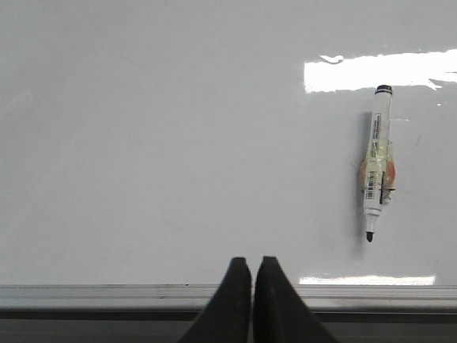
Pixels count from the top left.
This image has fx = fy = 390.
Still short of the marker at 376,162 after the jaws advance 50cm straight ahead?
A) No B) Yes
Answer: A
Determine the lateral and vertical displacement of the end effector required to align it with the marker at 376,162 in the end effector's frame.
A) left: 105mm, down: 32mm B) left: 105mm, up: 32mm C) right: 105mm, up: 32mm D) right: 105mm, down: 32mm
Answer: D
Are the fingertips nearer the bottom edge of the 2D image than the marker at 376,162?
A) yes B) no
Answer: A
